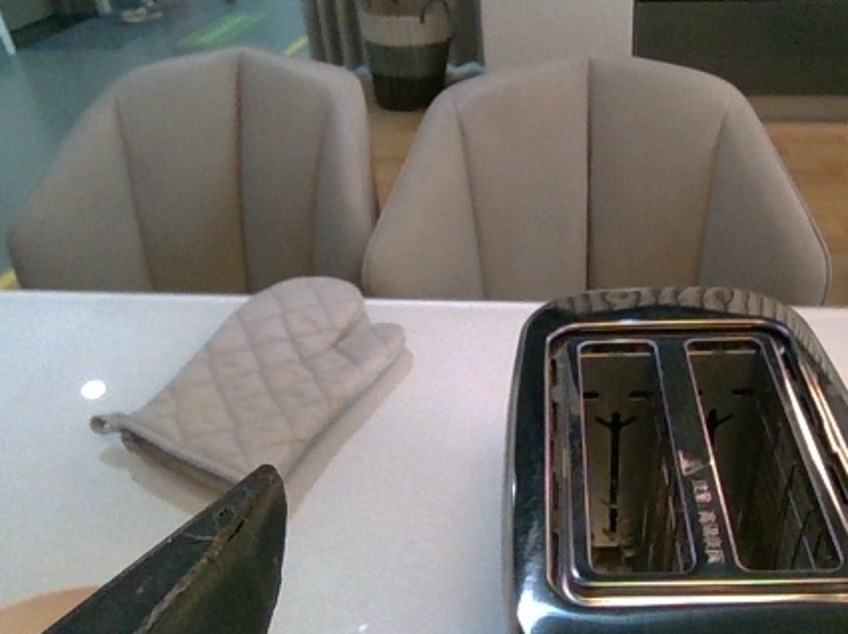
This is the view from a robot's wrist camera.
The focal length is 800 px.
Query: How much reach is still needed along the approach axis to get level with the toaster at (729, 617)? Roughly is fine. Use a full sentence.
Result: In the pointing direction, the distance still to close between the jaws and the toaster at (729, 617) is 0.10 metres.
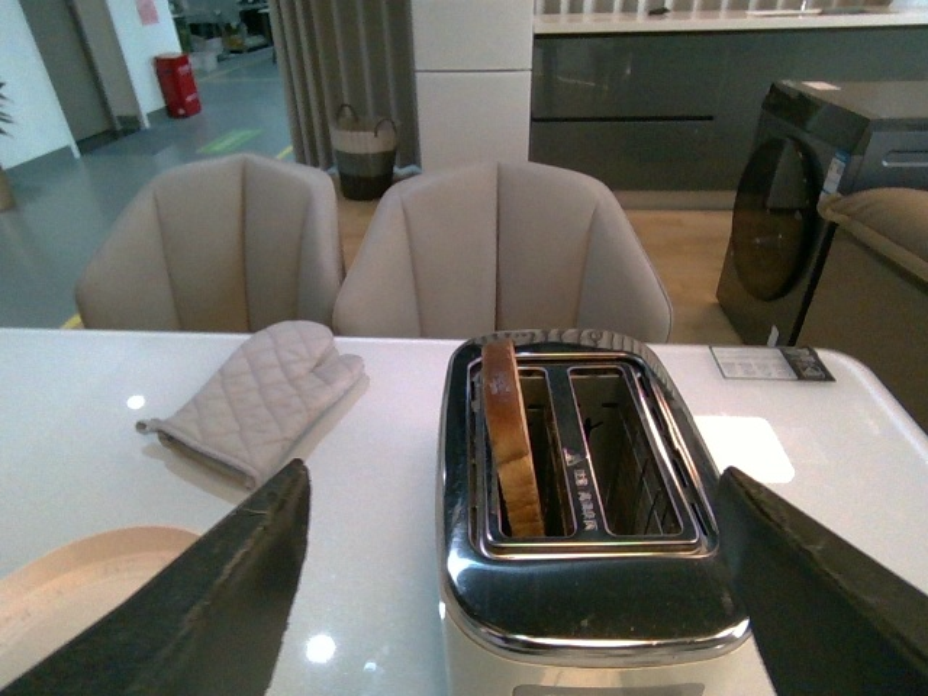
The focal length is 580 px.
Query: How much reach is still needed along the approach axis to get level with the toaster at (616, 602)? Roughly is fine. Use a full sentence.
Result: In the pointing direction, the distance still to close between the jaws and the toaster at (616, 602) is 0.09 metres.
